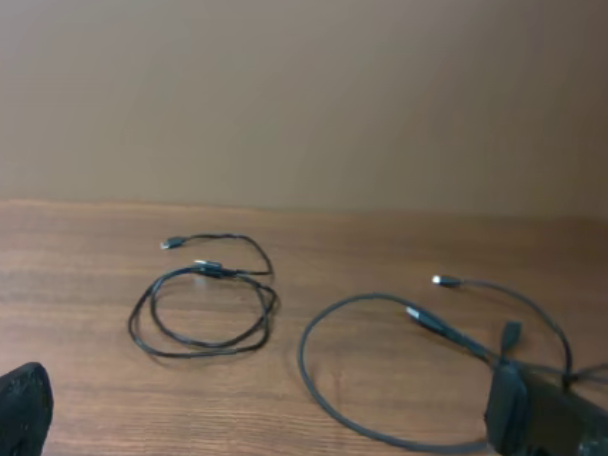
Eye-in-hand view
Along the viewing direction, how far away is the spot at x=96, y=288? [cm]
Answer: 43.3cm
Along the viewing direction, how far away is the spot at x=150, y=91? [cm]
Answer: 55.3cm
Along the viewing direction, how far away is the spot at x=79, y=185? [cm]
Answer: 60.2cm
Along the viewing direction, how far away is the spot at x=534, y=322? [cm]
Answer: 43.9cm
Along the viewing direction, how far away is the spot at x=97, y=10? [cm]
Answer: 50.6cm
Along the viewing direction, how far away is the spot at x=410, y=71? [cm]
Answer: 56.8cm
